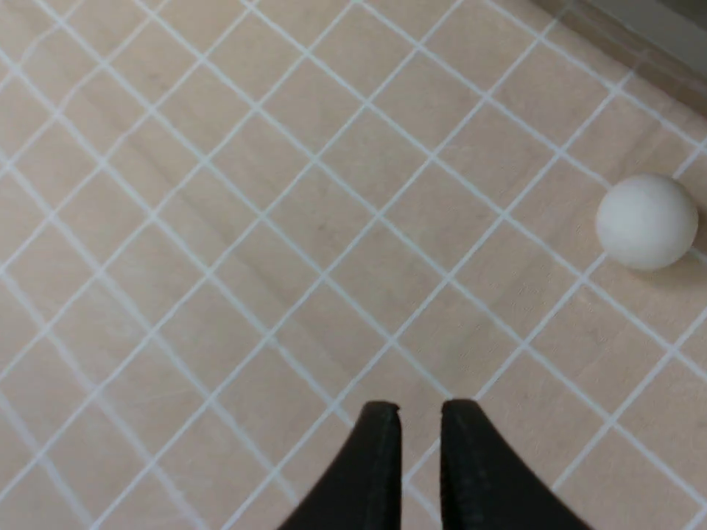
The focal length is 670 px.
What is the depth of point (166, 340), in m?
0.339
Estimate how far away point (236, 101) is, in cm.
36.7
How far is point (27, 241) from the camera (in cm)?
37.3
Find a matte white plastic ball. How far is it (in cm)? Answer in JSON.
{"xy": [648, 214], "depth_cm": 26.8}
